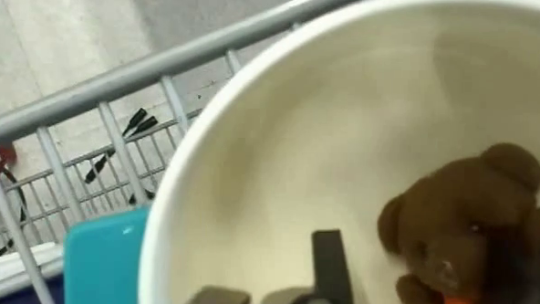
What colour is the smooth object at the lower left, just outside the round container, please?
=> Teal or turquoise blue
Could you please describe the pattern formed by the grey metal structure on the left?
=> It is an open pattern of thin bars joined to thicker rails, with gaps between them.
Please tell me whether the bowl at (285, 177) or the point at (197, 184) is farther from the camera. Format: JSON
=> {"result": "bowl at (285, 177)"}
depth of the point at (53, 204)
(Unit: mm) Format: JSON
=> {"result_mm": 912}
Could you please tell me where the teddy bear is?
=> The teddy bear is inside the large round container.
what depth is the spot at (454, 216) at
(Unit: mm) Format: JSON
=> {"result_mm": 166}
